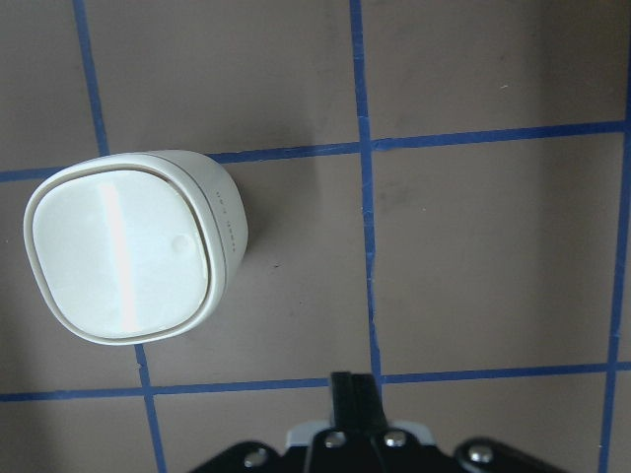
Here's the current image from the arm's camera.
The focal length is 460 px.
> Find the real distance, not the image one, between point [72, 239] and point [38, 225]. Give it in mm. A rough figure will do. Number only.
24
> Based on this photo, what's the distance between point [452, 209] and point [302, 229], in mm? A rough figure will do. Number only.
140
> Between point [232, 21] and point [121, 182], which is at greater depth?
point [232, 21]
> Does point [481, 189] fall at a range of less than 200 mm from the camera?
no
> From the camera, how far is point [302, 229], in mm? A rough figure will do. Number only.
430
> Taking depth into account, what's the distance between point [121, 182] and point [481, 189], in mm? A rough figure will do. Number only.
301
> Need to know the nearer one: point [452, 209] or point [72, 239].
point [72, 239]
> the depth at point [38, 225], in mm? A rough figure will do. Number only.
297
